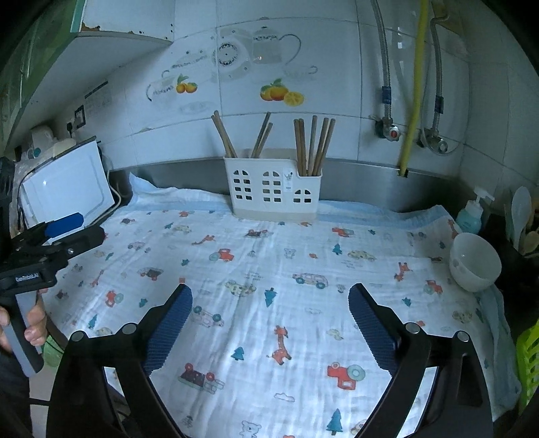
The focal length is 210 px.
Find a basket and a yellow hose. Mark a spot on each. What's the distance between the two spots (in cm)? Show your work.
Basket: pixel (266, 187), depth ≈ 40.6 cm
Yellow hose: pixel (405, 146), depth ≈ 39.0 cm
Gap in the image plane ≈ 35.0 cm
Depth gap = 40.6 − 39.0 = 1.6 cm
Total distance = √(gap in the image plane² + depth gap²) = √(35.0² + 1.6²) = 35.0 cm
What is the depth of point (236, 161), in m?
0.384
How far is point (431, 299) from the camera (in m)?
0.244
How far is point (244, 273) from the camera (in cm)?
32.8
